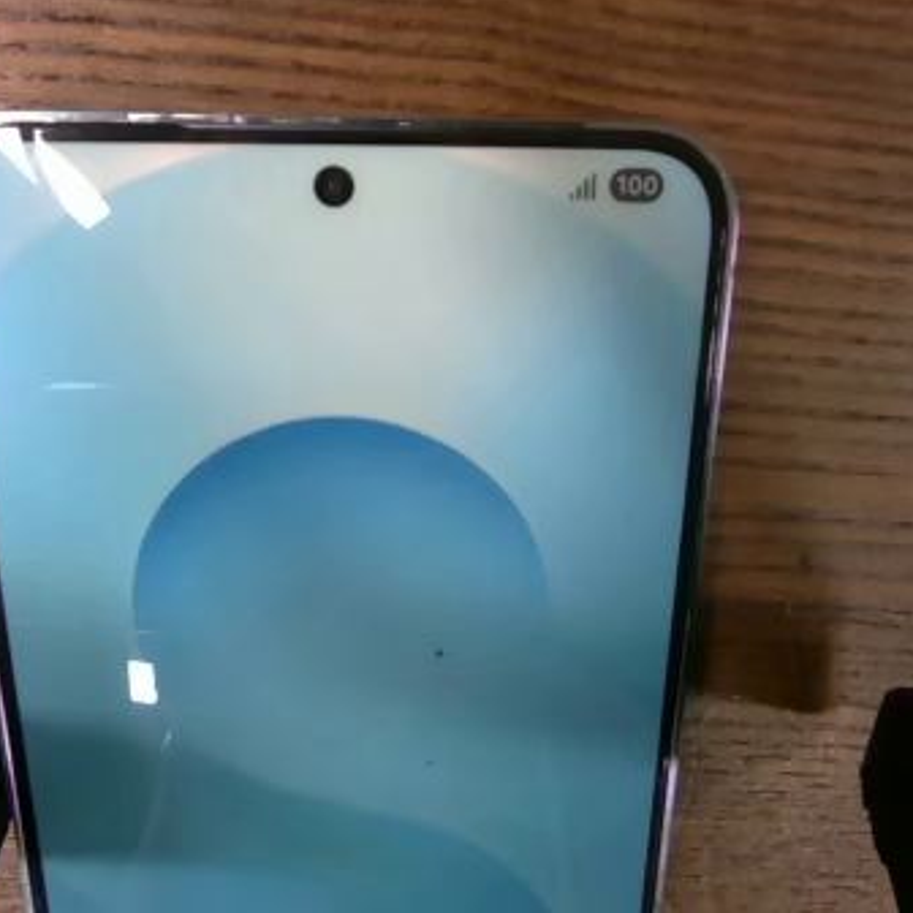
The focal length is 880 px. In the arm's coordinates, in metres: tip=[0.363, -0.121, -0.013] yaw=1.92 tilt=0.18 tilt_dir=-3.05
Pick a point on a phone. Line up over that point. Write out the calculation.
Phone: pixel (338, 341)
Where the gripper would land: (436, 737)
Gap right in the picture ≈ -0.010 m
Gap up in the picture ≈ 0.043 m
Picture right, in the arm's axes = (cos(yaw), sin(yaw)) = (cos(1.92), sin(1.92)) = (-0.342, 0.940)
Picture up, in the arm's axes = (-sin(yaw), cos(yaw)) = (-0.940, -0.342)
Move = gap right · picture right + gap up · picture up = -0.010 · (-0.342, 0.940) + 0.043 · (-0.940, -0.342) = (-0.037, -0.024) m
Target = tip + move = (0.363, -0.121) + (-0.037, -0.024) = (0.326, -0.145) m
Distance to move = √((-0.037)² + (-0.024)²) = 0.044 m
Lined up already (within 0.02 m)? 0.044 ≥ 0.02, so no
